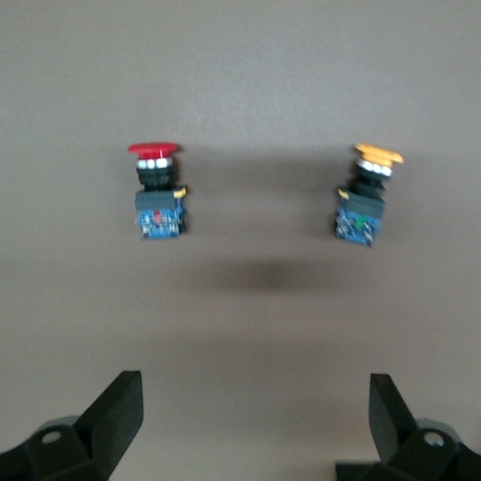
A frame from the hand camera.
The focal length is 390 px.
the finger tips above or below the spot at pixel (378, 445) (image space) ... Above.
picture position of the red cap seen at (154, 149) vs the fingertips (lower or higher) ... Higher.
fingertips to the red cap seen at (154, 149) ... Left 90 millimeters, up 115 millimeters, forward 155 millimeters.
